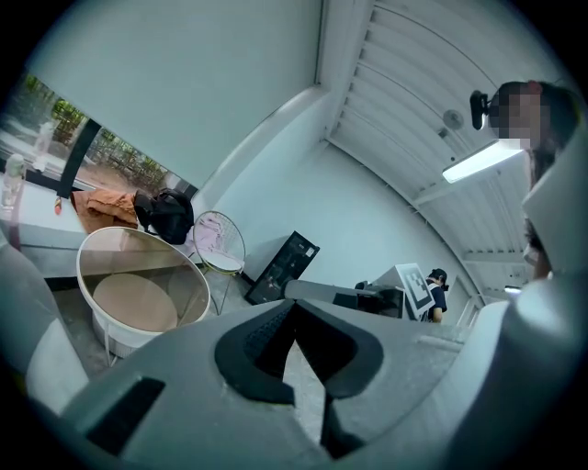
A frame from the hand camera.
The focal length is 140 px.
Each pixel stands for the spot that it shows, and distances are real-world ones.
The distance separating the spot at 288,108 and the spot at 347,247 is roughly 199.5 cm.
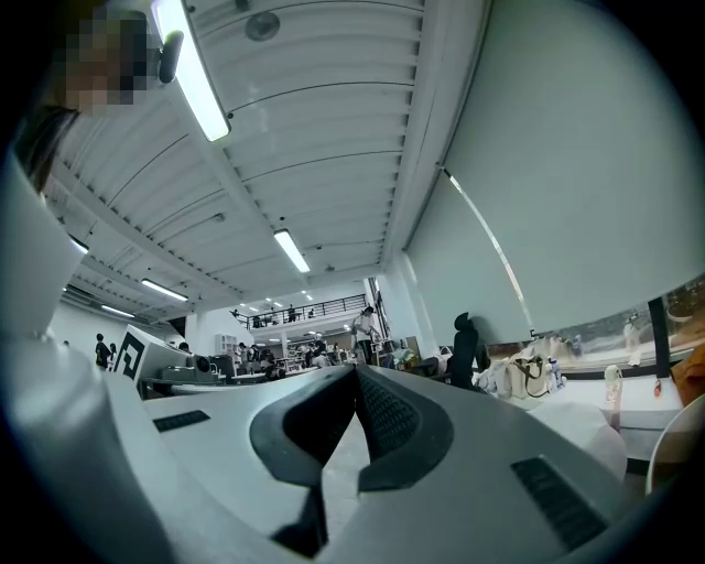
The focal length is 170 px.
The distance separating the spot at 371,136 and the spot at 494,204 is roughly 136.1 cm.
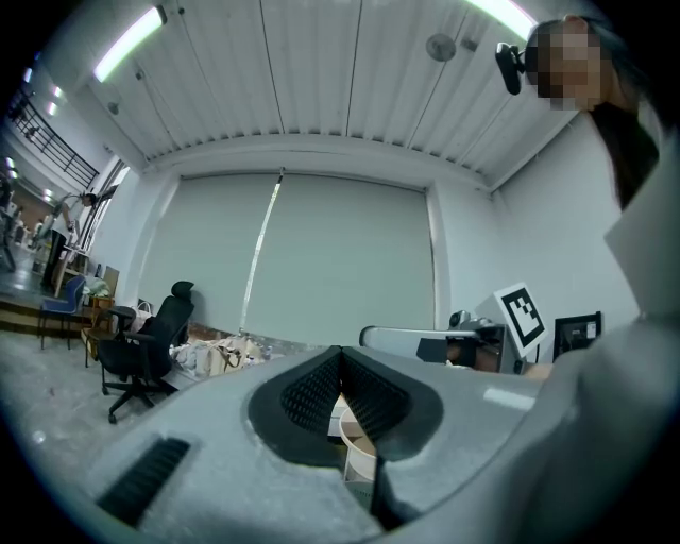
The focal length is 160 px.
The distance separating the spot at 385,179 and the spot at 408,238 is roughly 82.5 cm.
